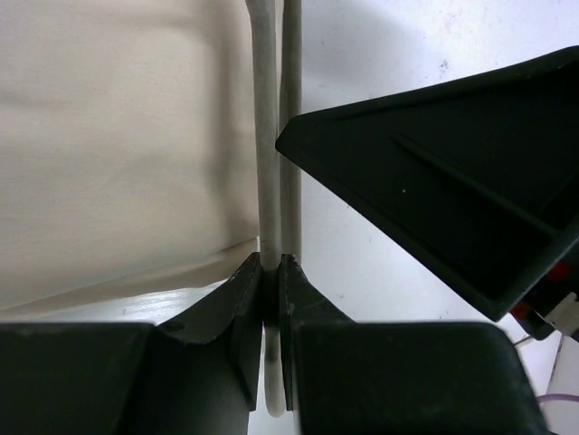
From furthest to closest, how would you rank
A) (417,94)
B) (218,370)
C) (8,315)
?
(8,315)
(417,94)
(218,370)

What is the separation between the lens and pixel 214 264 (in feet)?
0.554

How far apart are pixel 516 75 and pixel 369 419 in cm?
10.0

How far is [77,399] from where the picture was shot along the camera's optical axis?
30 mm

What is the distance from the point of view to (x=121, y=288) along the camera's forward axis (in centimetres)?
14.7

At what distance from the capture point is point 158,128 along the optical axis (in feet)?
0.463

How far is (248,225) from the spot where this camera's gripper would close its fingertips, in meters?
0.033

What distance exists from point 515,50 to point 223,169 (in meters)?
0.268

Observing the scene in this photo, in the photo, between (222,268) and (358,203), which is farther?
(222,268)

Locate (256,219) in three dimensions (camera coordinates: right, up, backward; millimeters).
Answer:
(-18, 1, -176)

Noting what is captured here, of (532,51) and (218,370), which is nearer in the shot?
(218,370)

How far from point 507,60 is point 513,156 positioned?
0.786 feet

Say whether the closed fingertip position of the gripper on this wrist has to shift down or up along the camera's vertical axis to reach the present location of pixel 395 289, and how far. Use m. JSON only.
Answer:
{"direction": "down", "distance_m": 0.033}

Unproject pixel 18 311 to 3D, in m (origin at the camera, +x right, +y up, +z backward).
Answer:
(-0.100, -0.032, -0.127)

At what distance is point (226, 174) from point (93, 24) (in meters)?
0.073

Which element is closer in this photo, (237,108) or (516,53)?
(237,108)

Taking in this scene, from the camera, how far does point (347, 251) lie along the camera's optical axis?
222 millimetres

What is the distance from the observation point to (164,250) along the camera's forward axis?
15.4 cm

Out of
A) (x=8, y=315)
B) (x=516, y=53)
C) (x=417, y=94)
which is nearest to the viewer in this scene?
(x=417, y=94)

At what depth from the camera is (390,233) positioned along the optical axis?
10.3 cm

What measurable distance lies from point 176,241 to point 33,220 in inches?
2.07

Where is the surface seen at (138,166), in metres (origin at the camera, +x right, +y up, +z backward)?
(-0.061, 0.022, -0.140)

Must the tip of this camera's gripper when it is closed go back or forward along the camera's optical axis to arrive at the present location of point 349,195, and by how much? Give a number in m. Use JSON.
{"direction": "back", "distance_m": 0.041}

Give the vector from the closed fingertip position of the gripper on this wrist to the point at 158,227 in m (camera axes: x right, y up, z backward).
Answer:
(-0.051, 0.014, -0.001)

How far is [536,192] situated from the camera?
3.70 inches

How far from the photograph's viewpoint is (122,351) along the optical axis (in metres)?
0.032

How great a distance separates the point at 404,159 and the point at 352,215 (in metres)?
0.114
